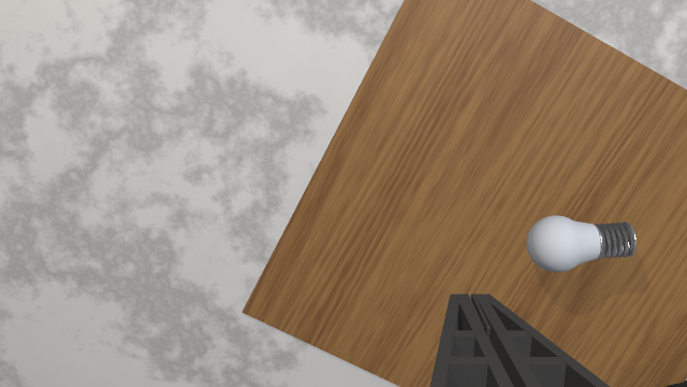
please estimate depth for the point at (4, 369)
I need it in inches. about 18.8 inches
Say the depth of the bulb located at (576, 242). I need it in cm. about 40.9 centimeters
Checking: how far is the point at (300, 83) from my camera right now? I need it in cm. about 42.3 centimeters
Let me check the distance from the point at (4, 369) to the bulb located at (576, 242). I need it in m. about 0.460 meters
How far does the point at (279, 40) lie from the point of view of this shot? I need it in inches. about 16.3 inches
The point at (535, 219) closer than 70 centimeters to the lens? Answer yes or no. yes
